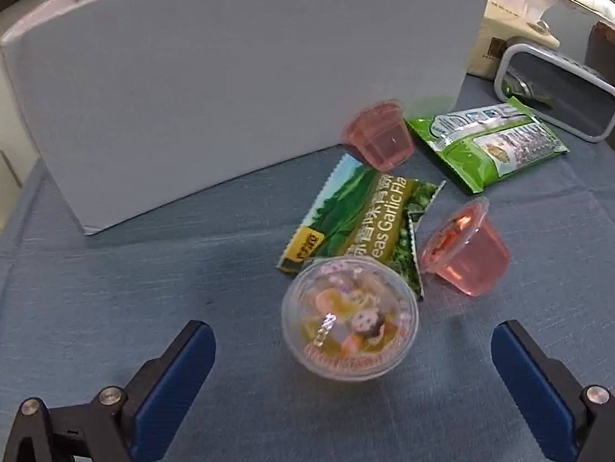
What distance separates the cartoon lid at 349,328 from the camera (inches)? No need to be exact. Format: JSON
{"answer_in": 4}

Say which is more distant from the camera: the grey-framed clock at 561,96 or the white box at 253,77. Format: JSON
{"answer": "grey-framed clock"}

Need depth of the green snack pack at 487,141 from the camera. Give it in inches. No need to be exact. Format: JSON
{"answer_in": 9}

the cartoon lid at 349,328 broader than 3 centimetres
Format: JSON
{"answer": true}

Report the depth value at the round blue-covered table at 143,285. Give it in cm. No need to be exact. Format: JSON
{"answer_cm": 14}

